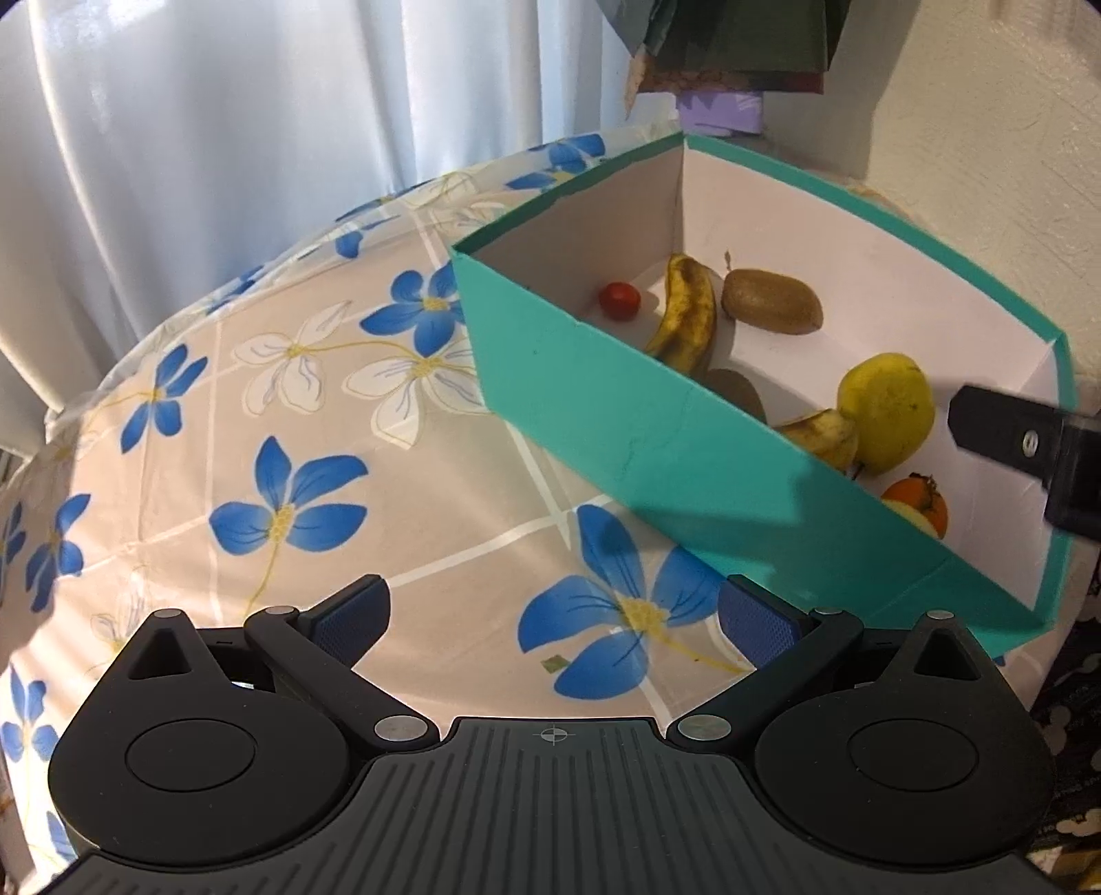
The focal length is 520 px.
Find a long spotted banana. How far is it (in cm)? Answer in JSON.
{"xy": [689, 310], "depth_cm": 29.6}
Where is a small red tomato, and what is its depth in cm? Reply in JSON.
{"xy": [620, 300], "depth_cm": 32.5}
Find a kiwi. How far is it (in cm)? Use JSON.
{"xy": [775, 301], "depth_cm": 30.6}
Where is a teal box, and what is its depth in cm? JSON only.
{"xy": [606, 407], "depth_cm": 20.9}
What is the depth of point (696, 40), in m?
0.306
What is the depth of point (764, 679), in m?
0.071
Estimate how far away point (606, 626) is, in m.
0.230
